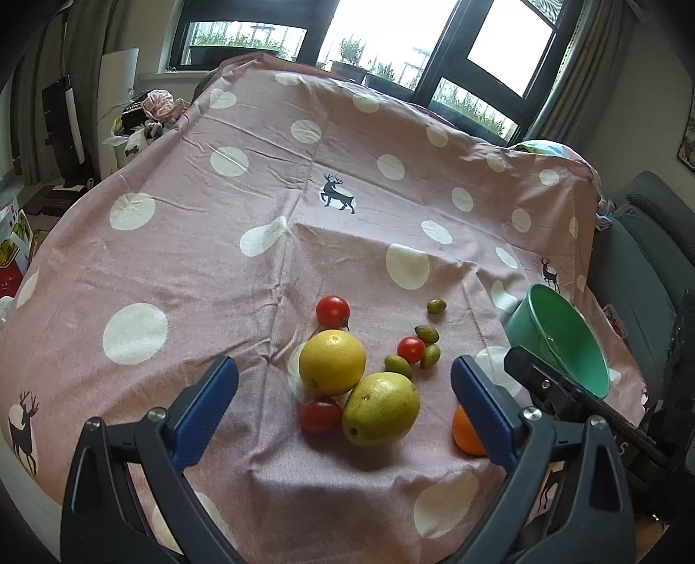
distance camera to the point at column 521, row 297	42.5 cm
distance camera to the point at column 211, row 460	12.5 cm
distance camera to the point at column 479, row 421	8.2 cm
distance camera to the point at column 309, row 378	18.3 cm
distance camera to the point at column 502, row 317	35.3 cm
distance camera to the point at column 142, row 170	26.9 cm
